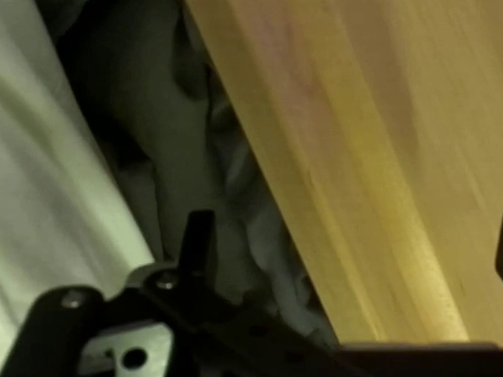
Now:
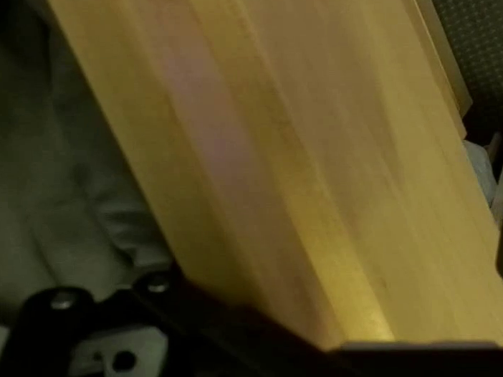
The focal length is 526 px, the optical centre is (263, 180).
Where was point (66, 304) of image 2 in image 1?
on the gripper
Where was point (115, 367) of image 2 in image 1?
on the gripper
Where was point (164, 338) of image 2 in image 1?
on the gripper
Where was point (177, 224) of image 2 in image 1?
moved
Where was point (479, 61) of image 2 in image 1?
out of view
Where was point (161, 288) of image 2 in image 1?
on the gripper
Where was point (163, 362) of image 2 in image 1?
on the gripper
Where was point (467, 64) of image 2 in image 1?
out of view
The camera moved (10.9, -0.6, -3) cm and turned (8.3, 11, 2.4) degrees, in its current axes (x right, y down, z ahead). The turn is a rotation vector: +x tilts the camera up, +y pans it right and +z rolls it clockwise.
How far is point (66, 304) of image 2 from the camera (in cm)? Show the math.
Match in image 1: it moves with the camera, so can't triangulate
Estimated depth ≈ 10.4 cm
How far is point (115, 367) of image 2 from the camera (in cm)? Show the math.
Match in image 1: it moves with the camera, so can't triangulate
Estimated depth ≈ 11.3 cm
